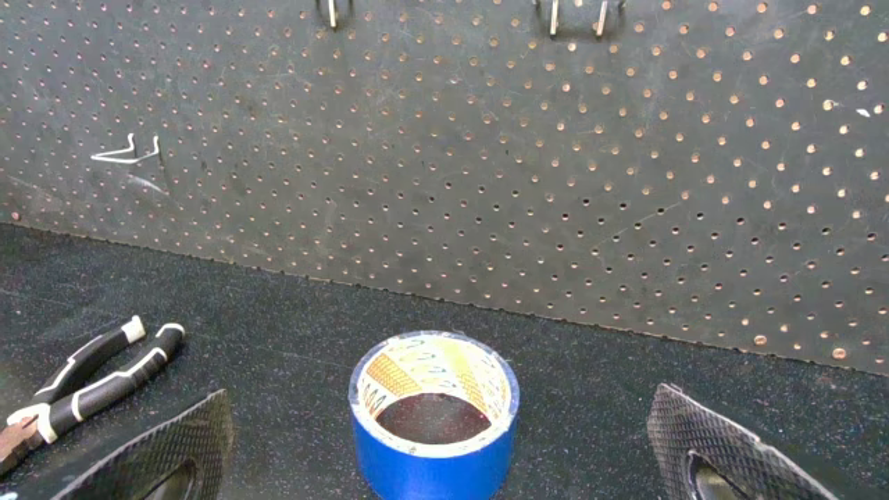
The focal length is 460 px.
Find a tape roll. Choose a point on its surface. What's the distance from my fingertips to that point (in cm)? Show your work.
Where the fingertips would meet: pixel (443, 394), depth ~ 9.9 cm
Tape roll: pixel (439, 363), depth ~ 27.9 cm
Forward = object depth - fingertip depth = 27.9 - 9.9 = 18.0 cm
Right of the fingertips ~ -0.2 cm
Down from the fingertips ~ 3.6 cm
Distance = sqrt(forward**2 + right**2 + down**2) = sqrt(18.0**2 + (-0.2)**2 + 3.6**2) = 18.4 cm
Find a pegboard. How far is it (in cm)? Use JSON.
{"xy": [621, 179], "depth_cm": 31.8}
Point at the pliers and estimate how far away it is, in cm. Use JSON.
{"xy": [60, 407], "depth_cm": 27.5}
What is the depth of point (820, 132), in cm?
27.7
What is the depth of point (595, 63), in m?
0.29
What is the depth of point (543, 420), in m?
0.29
